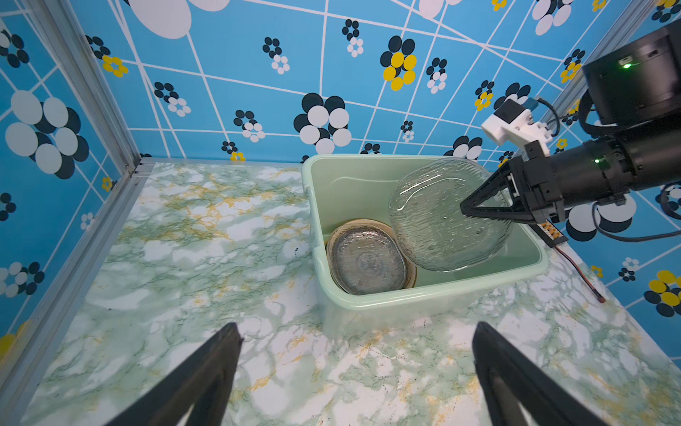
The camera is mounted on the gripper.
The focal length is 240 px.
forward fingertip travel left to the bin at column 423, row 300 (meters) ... 0.138
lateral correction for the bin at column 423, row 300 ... right
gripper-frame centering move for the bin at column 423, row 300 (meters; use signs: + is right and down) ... 0.083, 0.140
